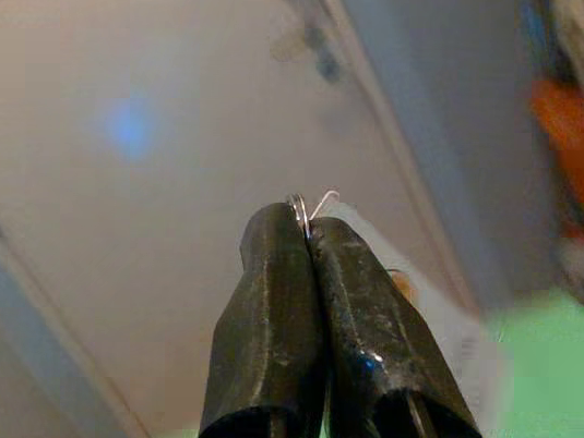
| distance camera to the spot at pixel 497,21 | 91.8 centimetres |
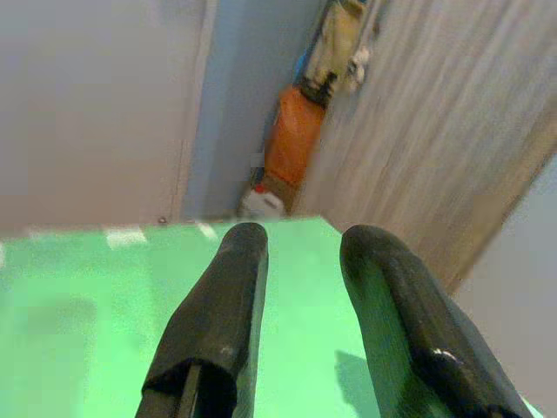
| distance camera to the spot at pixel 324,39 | 107.5 centimetres |
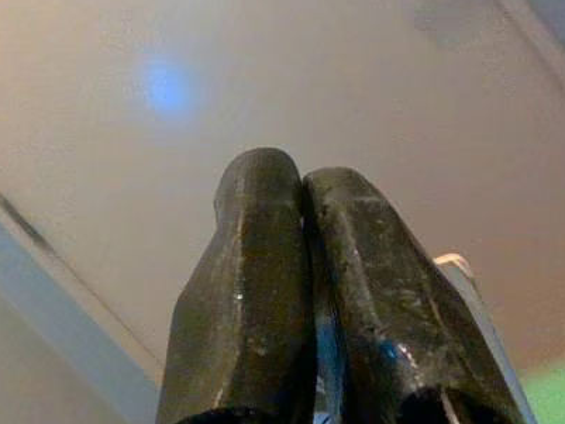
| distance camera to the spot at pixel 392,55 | 93.3 centimetres |
